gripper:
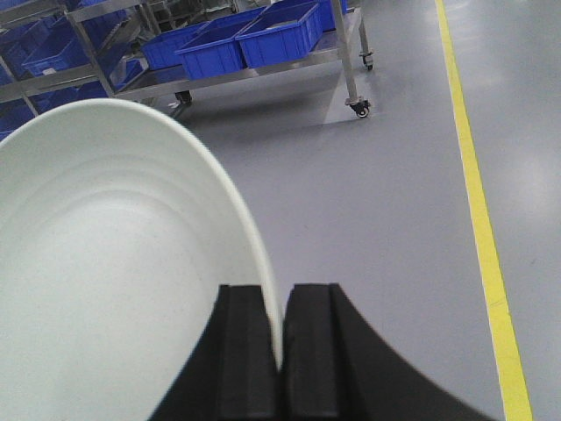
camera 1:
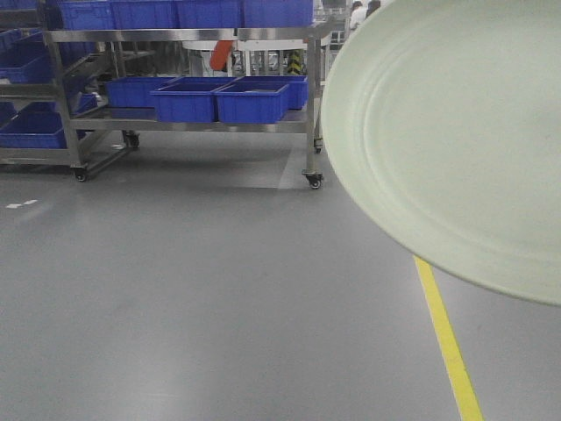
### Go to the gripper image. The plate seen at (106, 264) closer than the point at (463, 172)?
Yes

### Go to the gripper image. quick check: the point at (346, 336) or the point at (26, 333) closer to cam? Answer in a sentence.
The point at (346, 336) is closest.

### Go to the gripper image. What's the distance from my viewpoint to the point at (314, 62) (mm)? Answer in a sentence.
Its depth is about 2199 millimetres.

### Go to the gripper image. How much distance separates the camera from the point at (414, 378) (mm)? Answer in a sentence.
Its depth is about 76 millimetres.

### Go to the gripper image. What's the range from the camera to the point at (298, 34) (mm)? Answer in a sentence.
Its depth is about 2107 millimetres.

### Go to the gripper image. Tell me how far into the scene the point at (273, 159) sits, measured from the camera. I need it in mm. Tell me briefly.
Around 2252 millimetres.

